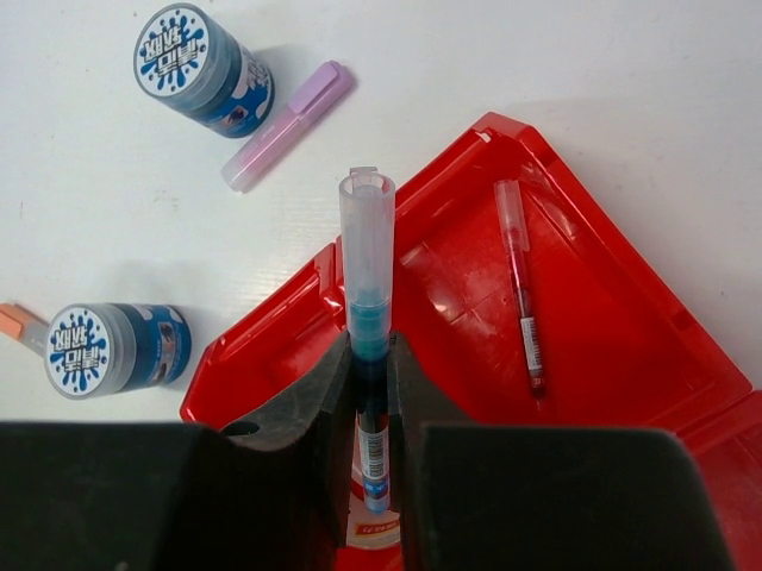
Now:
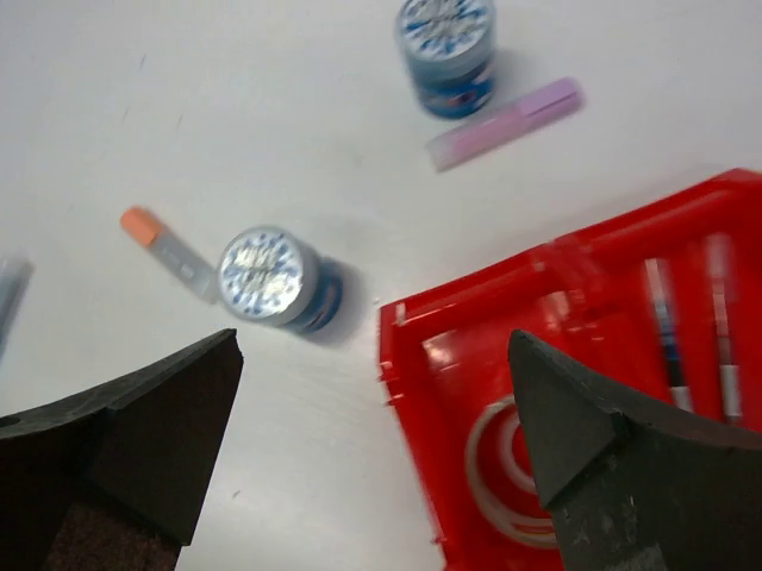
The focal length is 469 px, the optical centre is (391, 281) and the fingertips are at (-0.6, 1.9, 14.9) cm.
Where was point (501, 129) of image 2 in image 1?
[283, 134]
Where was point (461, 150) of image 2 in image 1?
[253, 167]
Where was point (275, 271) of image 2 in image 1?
[88, 347]
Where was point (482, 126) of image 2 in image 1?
[263, 138]
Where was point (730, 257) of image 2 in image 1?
[517, 203]
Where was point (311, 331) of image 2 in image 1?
[168, 380]
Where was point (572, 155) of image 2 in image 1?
[356, 138]
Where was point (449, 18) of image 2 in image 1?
[174, 49]
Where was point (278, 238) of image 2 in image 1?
[83, 315]
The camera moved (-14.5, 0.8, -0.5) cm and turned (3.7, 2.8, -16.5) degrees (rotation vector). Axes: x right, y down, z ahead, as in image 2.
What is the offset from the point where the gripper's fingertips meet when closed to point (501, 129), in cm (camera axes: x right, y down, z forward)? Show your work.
Match in image 1: (283, 134)
Lens distortion: small
Without the rotation = (283, 134) rotated by (-3.7, -2.8, 16.5) degrees = (303, 138)
Shift in x = 303 - 501 = -198 px
Pixels from centre = 303 - 391 = -88 px
Depth = (focal length · move right - pixels from centre · move ahead) / shift = (469 · (-14.5) - (-88) · (-0.5)) / (-198) = (-6800.5 - 44) / (-198) = -6844.5 / (-198) = 34.6 cm
Right of the camera ≈ 8.2 cm
Down from the camera ≈ -11.3 cm
From the fingertips = (right, down, depth) - fingertips = (8.2, -11.3, 34.6) - (-0.6, 1.9, 14.9) = (8.8, -13.2, 19.7) cm
Would closing now pinch that exact spot? no
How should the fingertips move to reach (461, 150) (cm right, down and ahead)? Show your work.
Match in image 1: (253, 167)
Lens distortion: small
Without the rotation = (253, 167) rotated by (-3.7, -2.8, 16.5) degrees = (264, 159)
Shift in x = 264 - 461 = -197 px
Pixels from centre = 264 - 391 = -127 px
Depth = (focal length · move right - pixels from centre · move ahead) / shift = (469 · (-14.5) - (-127) · (-0.5)) / (-197) = (-6800.5 - 63.5) / (-197) = -6864 / (-197) = 34.8 cm
Right of the camera = (x - centre x) · depth / focal length = (461 - 391) · 34.8 / 469 = 5.2 cm
Down from the camera = (y - centre y) · depth / focal length = (150 - 281) · 34.8 / 469 = -9.7 cm
From the fingertips = (right, down, depth) - fingertips = (5.2, -9.7, 34.8) - (-0.6, 1.9, 14.9) = (5.8, -11.6, 19.9) cm
Would closing now pinch that exact spot? no
